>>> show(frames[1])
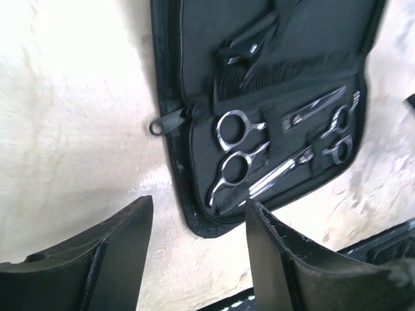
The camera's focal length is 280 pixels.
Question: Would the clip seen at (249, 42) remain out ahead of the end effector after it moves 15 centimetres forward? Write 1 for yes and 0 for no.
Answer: 0

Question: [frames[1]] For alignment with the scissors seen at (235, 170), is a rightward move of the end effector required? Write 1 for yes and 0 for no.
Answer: 1

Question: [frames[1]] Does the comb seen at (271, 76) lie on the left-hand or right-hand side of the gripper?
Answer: Right.

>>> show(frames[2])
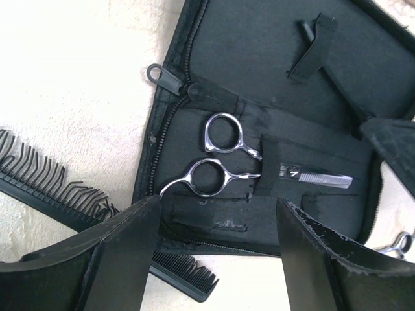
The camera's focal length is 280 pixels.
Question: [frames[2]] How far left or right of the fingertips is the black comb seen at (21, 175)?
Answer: Left: 9.5 centimetres.

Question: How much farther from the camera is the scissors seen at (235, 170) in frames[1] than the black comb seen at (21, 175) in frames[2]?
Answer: 7.0 centimetres.

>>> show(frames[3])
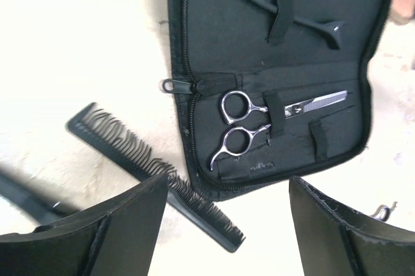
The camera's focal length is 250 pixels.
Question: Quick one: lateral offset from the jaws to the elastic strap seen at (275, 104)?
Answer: Right: 4.0 centimetres.

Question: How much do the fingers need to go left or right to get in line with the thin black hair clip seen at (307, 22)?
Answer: Right: 6.2 centimetres.

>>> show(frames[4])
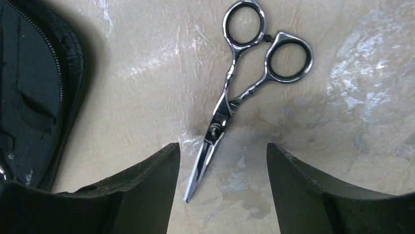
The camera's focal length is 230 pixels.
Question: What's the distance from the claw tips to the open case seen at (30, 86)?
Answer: Around 14.8 centimetres.

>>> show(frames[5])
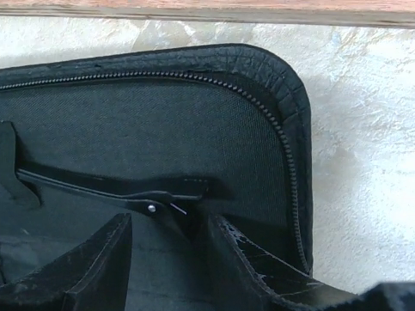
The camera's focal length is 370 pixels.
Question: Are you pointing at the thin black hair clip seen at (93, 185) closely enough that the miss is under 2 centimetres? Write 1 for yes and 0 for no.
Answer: 0

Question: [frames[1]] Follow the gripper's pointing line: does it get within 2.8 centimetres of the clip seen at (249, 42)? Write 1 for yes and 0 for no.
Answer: 0

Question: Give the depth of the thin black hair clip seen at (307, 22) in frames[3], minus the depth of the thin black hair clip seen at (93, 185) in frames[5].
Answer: 3.9 centimetres.

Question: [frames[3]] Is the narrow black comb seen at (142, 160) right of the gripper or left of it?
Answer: Left.

